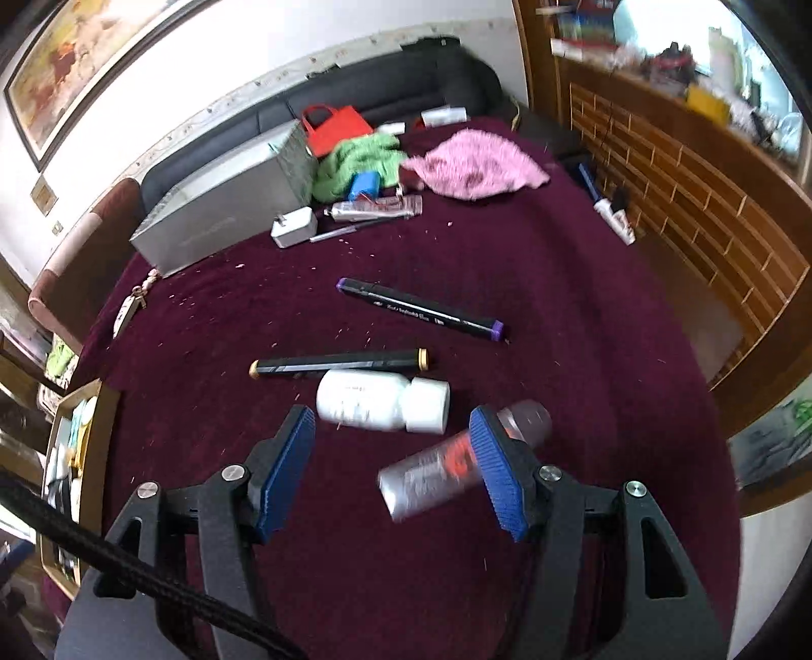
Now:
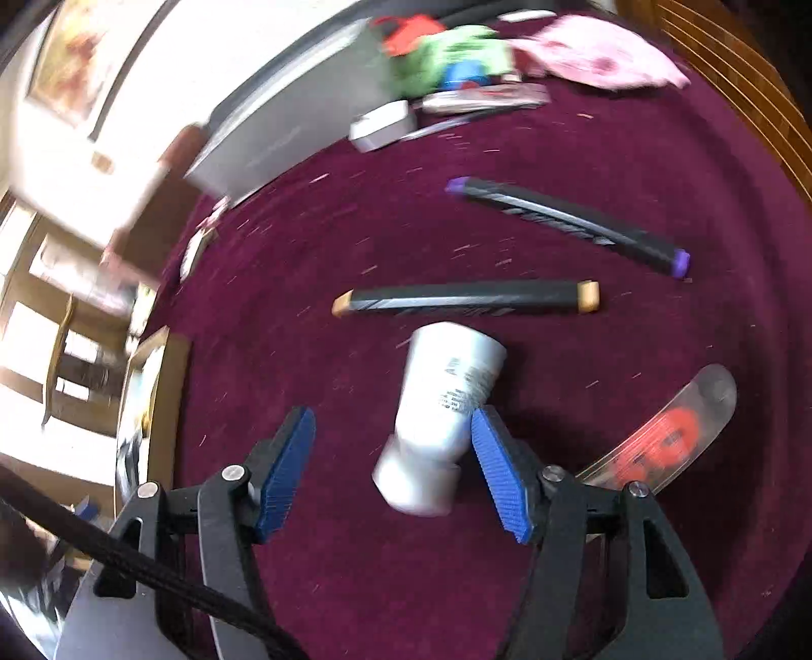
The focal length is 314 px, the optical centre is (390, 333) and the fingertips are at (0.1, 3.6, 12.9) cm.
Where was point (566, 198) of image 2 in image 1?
[420, 292]
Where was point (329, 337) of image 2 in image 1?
[240, 396]
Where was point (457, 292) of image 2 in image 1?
[333, 361]
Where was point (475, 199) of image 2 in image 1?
[354, 295]
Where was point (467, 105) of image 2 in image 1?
[359, 215]
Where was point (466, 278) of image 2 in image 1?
[341, 352]
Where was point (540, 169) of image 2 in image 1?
[406, 269]
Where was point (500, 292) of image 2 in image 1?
[361, 359]
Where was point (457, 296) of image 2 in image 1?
[334, 364]
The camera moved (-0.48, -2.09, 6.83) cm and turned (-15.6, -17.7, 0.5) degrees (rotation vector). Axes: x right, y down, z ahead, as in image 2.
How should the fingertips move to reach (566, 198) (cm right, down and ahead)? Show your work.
Same point in image 1: (420, 292)
Lens distortion: too large to triangulate
Depth by eye: about 14.7 cm
Right of the camera: about 10.1 cm
Down from the camera: about -7.8 cm
From the fingertips = (right, down, depth) - fingertips = (10.1, -7.8, 14.7) - (0.1, 3.6, 12.9) = (10.0, -11.4, 1.8) cm
Between the fingers? no
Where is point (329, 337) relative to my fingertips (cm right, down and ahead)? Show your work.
Same point in image 1: (240, 396)
Lens distortion: too large to triangulate
Depth by eye: about 20.6 cm
Right of the camera = (x - centre x) * depth / focal length = (329 - 390) * 20.6 / 314 = -4.0 cm
Down from the camera = (y - centre y) * depth / focal length = (337 - 333) * 20.6 / 314 = 0.3 cm
From the fingertips = (right, down, depth) - fingertips = (-4.0, 0.3, 20.6) - (0.1, 3.6, 12.9) = (-4.1, -3.3, 7.7) cm
Between the fingers? no
